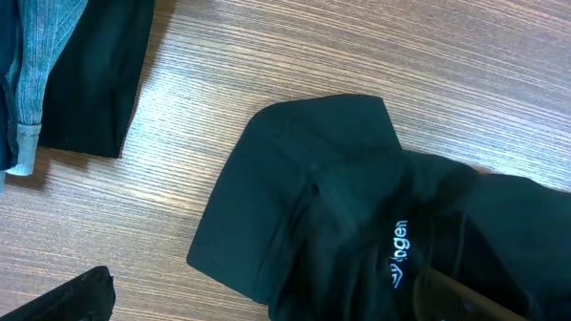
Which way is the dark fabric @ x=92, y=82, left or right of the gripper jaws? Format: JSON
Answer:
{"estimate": "left"}
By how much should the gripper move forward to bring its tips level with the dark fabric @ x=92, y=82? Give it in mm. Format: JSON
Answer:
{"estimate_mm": 124}
